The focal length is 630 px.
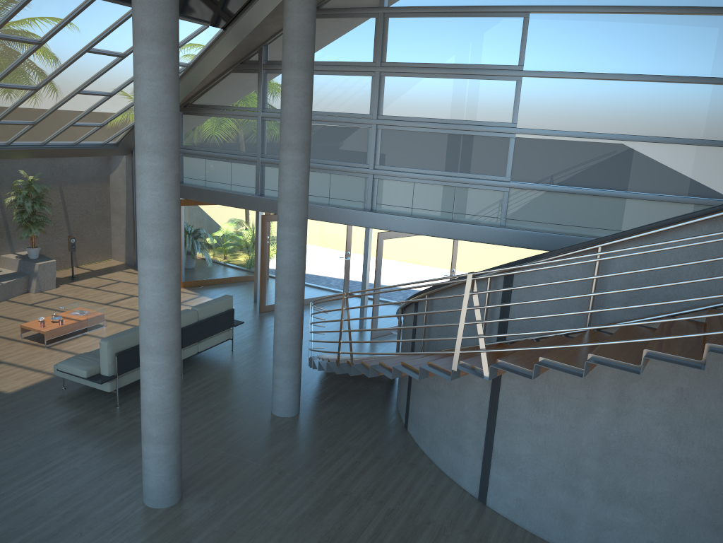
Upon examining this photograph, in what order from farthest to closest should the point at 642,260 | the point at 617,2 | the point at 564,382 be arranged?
the point at 617,2 → the point at 564,382 → the point at 642,260

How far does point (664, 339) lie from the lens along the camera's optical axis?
3943mm

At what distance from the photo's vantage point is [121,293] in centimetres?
1324

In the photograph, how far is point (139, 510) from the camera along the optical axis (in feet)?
20.3

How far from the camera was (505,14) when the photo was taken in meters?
9.97

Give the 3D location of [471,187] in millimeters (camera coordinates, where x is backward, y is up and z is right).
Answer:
(-10700, 1442, 1888)

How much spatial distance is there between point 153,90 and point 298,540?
425 centimetres

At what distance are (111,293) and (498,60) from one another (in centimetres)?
897

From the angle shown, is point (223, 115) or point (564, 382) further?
point (223, 115)

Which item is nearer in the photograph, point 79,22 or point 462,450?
point 462,450

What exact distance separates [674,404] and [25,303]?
1153 centimetres

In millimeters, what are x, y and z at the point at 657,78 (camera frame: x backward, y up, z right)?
(-9431, 2898, 4461)

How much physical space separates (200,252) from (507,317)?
9.39 metres

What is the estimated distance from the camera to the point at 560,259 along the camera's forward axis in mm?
4247

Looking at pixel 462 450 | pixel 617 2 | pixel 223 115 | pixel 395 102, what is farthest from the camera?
pixel 223 115

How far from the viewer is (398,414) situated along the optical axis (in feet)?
28.0

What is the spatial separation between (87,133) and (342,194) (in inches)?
218

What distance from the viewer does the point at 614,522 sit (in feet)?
18.5

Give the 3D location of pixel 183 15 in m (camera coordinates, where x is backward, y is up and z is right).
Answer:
(-9.64, 3.94, -2.74)

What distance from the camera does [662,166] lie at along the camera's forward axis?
9711 millimetres

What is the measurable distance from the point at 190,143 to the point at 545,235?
7.86 m

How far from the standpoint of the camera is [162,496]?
6198 millimetres

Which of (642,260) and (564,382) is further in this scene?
(564,382)
